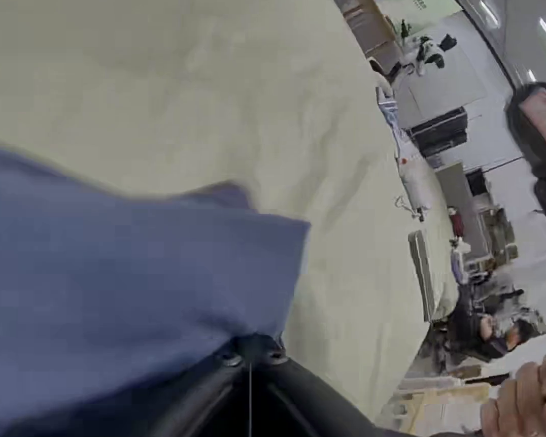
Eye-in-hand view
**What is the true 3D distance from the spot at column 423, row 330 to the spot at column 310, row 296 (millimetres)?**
360 millimetres or so.

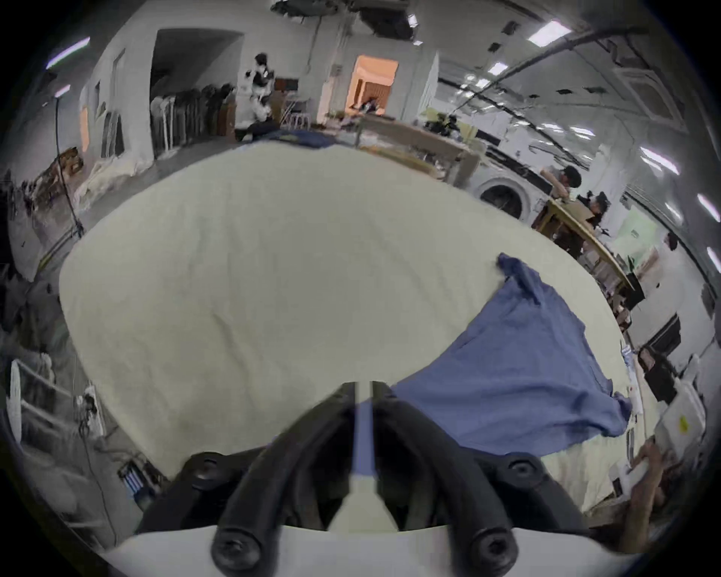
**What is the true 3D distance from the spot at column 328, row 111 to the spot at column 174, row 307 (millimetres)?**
6617 millimetres or so.

